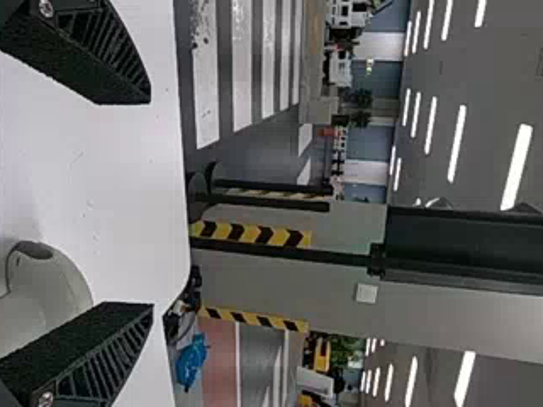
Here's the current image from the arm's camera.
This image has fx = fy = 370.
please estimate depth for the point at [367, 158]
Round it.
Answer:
13.7 meters from the camera.
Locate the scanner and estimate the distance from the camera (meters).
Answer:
[50, 292], 0.3 meters
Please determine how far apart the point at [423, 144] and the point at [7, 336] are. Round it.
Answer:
Approximately 9.2 meters.
